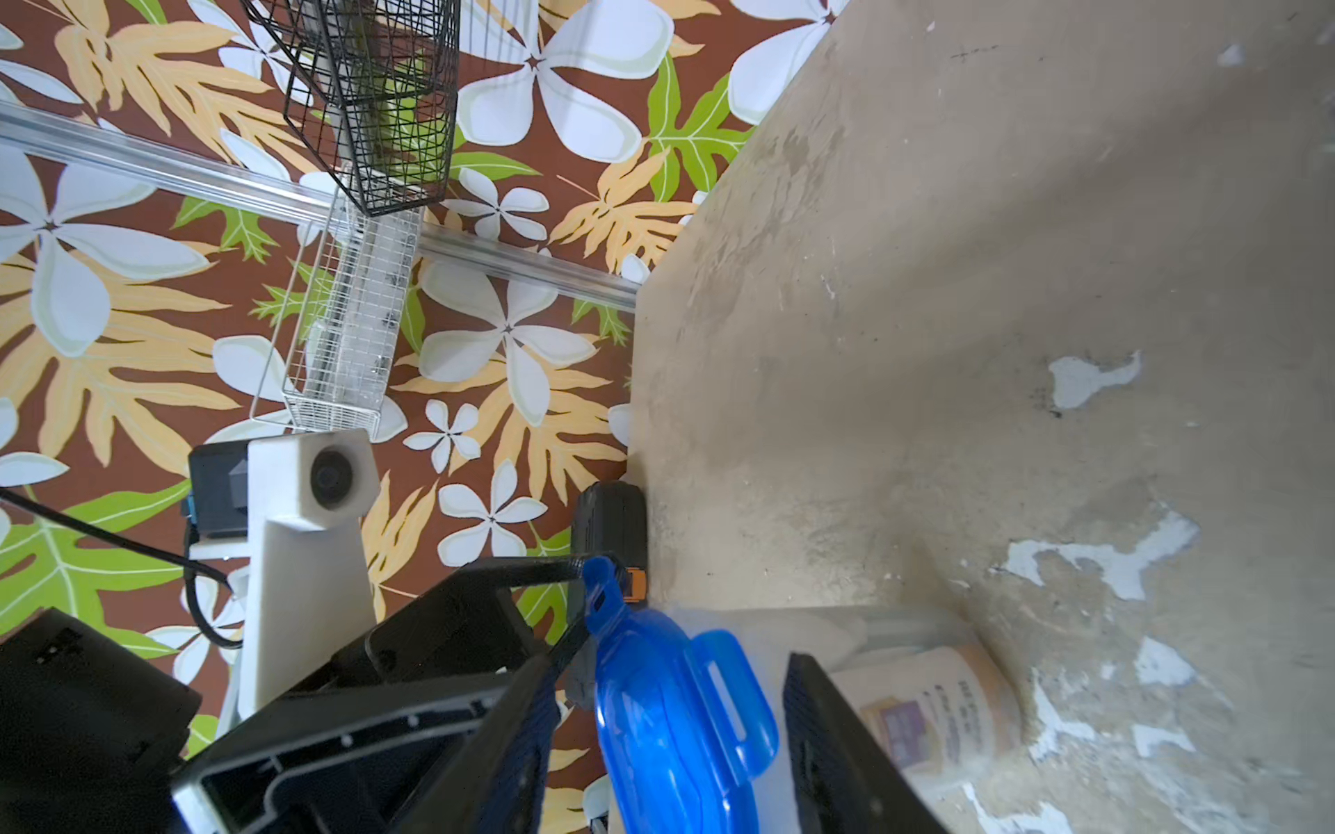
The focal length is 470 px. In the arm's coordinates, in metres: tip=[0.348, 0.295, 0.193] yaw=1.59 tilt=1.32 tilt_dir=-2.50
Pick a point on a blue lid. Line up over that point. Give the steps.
Blue lid: pixel (683, 769)
Spot straight below the gripper: (1154, 673)
Gap right in the picture: about -0.060 m
Gap up in the picture: about -0.026 m
Picture right, in the arm's axes = (cos(yaw), sin(yaw)) = (cos(1.59), sin(1.59)) = (-0.019, 1.000)
Picture up, in the arm's axes = (-sin(yaw), cos(yaw)) = (-1.000, -0.019)
Move = gap right * picture right + gap up * picture up = -0.060 * (-0.019, 1.000) + (-0.026) * (-1.000, -0.019) = (0.027, -0.060) m
Target = tip + move = (0.348, 0.295) + (0.027, -0.060) = (0.375, 0.235) m
Distance to move = sqrt(0.027^2 + (-0.060)^2) = 0.066 m
Lined up already (within 0.02 m)? 0.066 >= 0.02, so no
